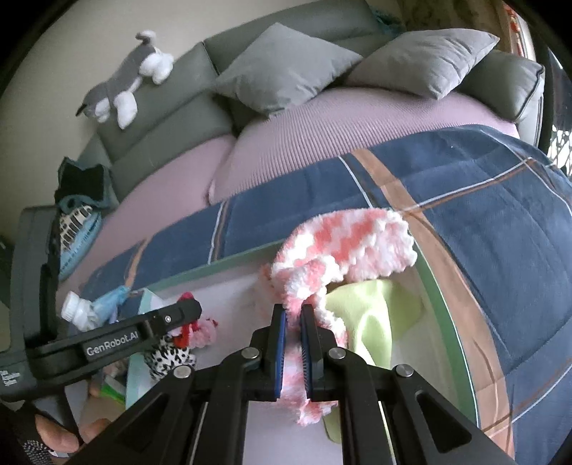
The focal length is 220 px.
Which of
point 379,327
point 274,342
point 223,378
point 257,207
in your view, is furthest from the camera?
point 257,207

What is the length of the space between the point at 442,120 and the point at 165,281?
51.6cm

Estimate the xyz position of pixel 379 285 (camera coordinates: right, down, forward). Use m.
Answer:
(0.057, 0.021, 0.130)

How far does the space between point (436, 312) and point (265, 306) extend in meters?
0.118

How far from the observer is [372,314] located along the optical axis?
0.112 m

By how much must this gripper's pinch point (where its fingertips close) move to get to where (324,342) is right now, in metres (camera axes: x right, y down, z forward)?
(0.013, 0.000, -0.046)

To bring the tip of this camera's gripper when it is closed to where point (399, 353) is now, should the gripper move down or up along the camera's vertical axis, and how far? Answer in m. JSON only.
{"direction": "down", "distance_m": 0.032}

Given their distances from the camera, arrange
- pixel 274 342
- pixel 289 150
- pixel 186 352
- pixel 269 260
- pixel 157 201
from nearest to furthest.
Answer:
pixel 274 342, pixel 186 352, pixel 269 260, pixel 289 150, pixel 157 201

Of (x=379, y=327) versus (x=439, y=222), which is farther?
(x=439, y=222)

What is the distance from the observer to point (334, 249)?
0.455 feet

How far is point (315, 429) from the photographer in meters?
0.113

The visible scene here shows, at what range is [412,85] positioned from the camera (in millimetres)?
312

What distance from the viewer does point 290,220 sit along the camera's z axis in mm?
243

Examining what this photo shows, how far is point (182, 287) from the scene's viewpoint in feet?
0.757

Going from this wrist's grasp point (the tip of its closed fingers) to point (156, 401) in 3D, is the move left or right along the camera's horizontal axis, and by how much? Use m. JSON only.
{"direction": "left", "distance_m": 0.043}

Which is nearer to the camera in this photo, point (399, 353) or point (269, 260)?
point (399, 353)

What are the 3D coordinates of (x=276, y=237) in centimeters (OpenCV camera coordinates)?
(-1.4, -1.6, 23.5)

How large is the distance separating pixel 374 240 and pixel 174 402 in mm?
131

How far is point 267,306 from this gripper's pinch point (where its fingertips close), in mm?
24

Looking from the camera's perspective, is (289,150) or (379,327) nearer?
(379,327)

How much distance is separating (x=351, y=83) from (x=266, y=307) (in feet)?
2.288

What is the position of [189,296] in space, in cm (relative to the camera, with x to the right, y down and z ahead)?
(-8.9, 3.9, 17.9)

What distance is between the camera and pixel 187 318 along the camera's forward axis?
0.499 feet

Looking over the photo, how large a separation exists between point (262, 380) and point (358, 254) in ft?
0.310

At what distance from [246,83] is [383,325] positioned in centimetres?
72.9

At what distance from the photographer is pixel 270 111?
21.24 inches

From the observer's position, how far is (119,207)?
765 millimetres
